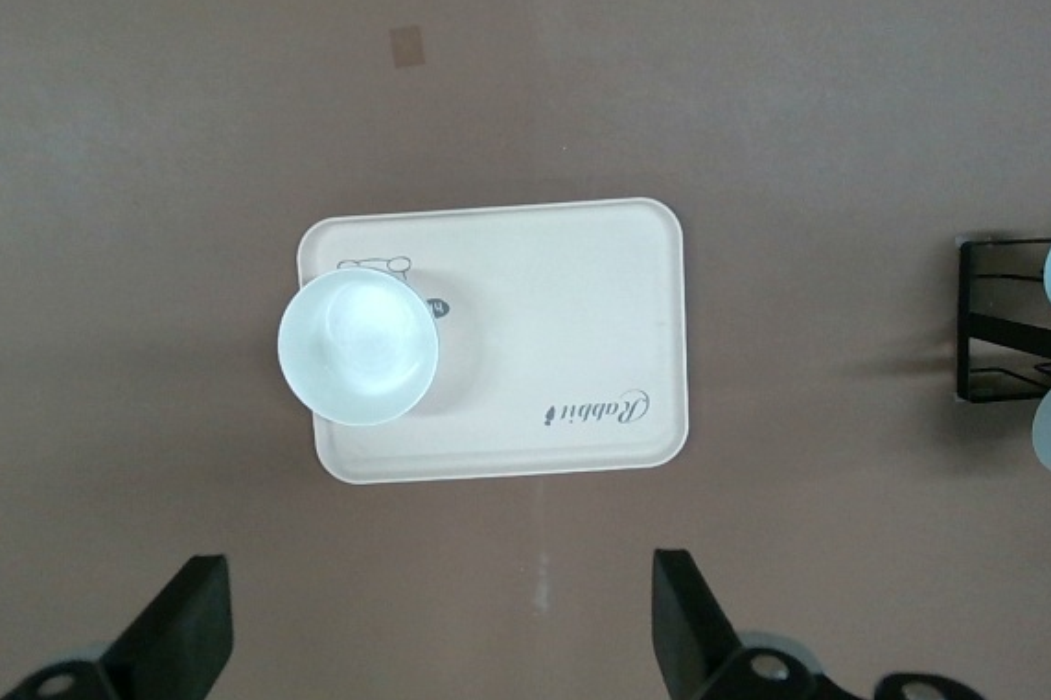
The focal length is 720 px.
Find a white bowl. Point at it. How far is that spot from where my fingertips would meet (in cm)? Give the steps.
Where the fingertips would meet: pixel (445, 565), depth: about 16.4 cm
White bowl: pixel (359, 338), depth: about 56.8 cm
Ahead = object depth - fingertip depth = 56.8 - 16.4 = 40.4 cm
Right of the fingertips: about -9.3 cm
Down from the fingertips: about -2.8 cm
Total distance = sqrt(ahead^2 + right^2 + down^2) = sqrt(40.4^2 + (-9.3)^2 + (-2.8)^2) = 41.6 cm
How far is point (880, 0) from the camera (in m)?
0.543
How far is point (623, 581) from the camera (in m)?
0.610
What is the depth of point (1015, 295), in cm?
56.8
